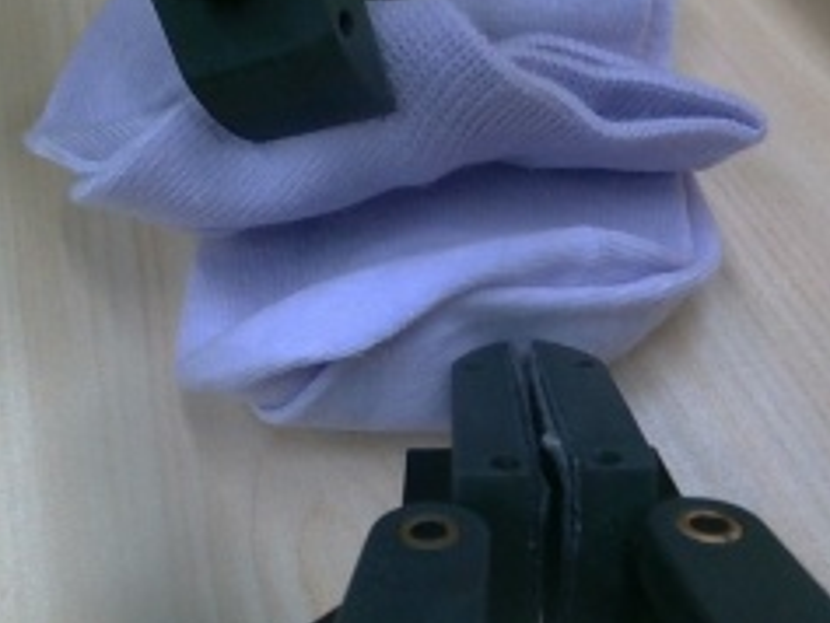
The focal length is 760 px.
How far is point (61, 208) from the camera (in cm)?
14.5
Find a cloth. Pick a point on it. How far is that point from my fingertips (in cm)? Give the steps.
Where the fingertips would meet: at (514, 407), depth ≈ 11.2 cm
Cloth: at (432, 232), depth ≈ 11.4 cm
Forward = object depth - fingertip depth = 11.4 - 11.2 = 0.2 cm
Right of the fingertips ≈ -1.2 cm
Down from the fingertips ≈ -2.6 cm
Distance = sqrt(forward^2 + right^2 + down^2) = sqrt(0.2^2 + (-1.2)^2 + (-2.6)^2) = 2.9 cm
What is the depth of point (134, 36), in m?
0.113
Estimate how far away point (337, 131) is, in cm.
9.4
